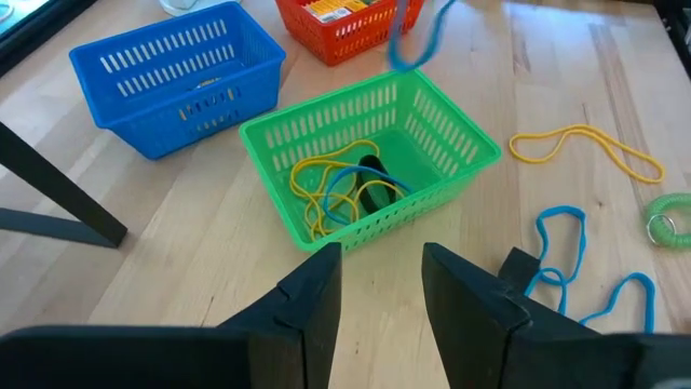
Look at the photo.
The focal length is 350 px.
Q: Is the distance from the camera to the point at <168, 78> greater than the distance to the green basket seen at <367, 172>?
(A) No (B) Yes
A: (B) Yes
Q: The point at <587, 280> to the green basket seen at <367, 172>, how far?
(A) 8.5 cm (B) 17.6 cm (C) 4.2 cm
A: (B) 17.6 cm
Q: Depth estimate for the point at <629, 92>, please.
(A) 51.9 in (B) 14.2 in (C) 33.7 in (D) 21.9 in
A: (B) 14.2 in
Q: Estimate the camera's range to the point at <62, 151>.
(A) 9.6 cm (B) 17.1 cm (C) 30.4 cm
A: (C) 30.4 cm
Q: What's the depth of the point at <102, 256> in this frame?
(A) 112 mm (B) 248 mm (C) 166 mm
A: (B) 248 mm
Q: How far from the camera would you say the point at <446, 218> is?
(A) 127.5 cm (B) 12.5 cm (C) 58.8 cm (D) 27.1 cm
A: (D) 27.1 cm
